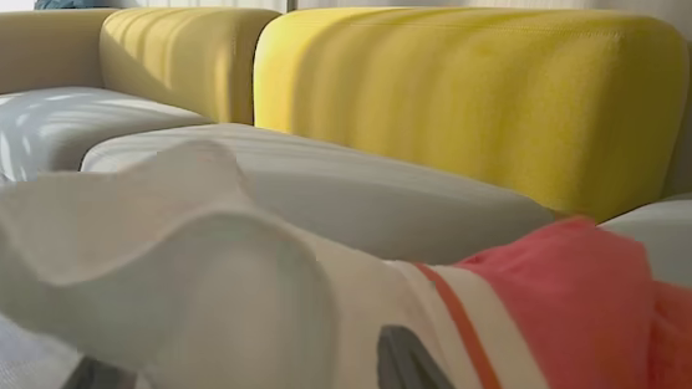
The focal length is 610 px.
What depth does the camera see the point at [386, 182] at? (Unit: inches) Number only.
47.6

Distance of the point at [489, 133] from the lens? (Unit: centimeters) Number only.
130.8

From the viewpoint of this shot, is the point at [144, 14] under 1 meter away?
No.

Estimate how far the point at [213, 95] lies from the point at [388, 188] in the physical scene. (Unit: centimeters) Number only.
108.2

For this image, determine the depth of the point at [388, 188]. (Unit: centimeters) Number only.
117.4

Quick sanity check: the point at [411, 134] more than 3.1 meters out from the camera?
No.

